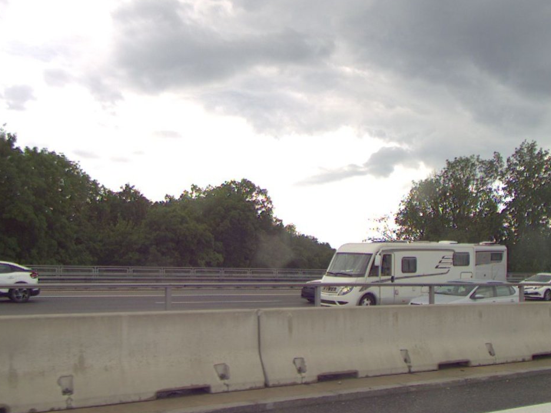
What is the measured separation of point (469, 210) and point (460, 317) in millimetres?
77156

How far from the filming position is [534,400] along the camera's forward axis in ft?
20.6

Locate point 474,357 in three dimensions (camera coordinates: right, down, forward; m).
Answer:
(2.77, 2.05, 8.22)

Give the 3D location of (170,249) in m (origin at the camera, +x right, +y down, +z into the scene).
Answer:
(-12.64, 4.93, 68.45)

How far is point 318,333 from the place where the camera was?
22.8ft

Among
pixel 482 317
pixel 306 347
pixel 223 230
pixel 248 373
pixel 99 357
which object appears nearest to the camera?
pixel 99 357

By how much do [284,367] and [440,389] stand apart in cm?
183

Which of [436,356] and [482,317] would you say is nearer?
[436,356]

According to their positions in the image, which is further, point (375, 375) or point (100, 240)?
point (100, 240)

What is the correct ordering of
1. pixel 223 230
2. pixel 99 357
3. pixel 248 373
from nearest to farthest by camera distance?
pixel 99 357
pixel 248 373
pixel 223 230

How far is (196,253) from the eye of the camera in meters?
71.5

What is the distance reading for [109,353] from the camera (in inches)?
215

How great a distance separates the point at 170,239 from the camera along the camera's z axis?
67.0m

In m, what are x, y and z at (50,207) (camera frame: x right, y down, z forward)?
(-20.39, 0.04, 51.12)

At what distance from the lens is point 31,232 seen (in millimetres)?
54209

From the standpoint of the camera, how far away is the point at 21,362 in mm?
5004

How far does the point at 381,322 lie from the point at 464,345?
4.92 ft

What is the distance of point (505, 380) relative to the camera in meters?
7.47

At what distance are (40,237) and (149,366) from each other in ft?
152

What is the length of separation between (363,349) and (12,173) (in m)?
43.7

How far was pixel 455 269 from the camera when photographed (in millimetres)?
23276

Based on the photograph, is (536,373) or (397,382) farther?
(536,373)

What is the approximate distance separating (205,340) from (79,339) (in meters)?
1.35
